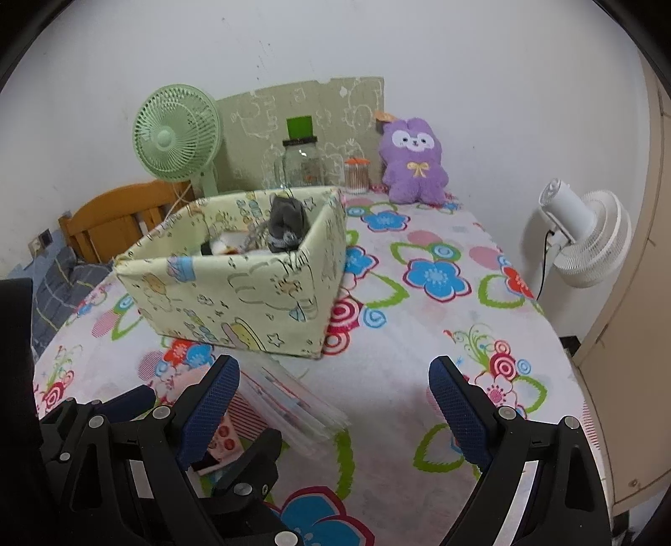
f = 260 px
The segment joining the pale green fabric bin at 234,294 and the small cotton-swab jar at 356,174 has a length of 45cm.
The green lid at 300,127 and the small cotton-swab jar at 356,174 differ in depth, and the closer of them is the green lid.
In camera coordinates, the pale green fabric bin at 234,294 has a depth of 17cm.
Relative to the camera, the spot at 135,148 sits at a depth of 38cm.
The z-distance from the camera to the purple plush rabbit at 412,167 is 45cm.
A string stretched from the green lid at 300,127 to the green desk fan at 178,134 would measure 24cm.
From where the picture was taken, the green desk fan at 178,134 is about 36cm away.
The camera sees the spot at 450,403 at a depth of 9cm.
